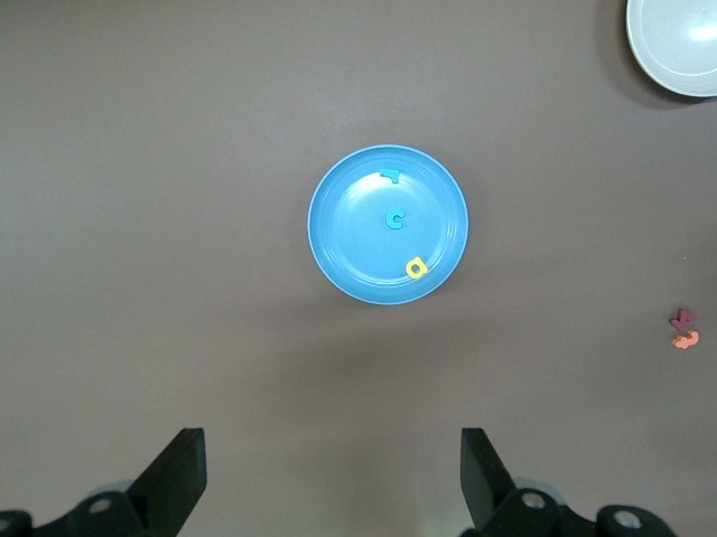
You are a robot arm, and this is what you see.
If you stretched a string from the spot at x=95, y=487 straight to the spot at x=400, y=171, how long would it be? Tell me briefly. Roughly 24.9 inches.
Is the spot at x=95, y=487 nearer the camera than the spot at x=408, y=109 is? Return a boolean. false
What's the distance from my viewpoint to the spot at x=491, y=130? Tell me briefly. 21.1 inches.
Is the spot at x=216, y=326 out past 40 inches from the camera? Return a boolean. false
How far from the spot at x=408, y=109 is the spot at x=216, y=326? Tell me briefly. They're about 14.9 inches apart.
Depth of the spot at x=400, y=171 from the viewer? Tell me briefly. The camera is 21.2 inches from the spot at x=400, y=171.
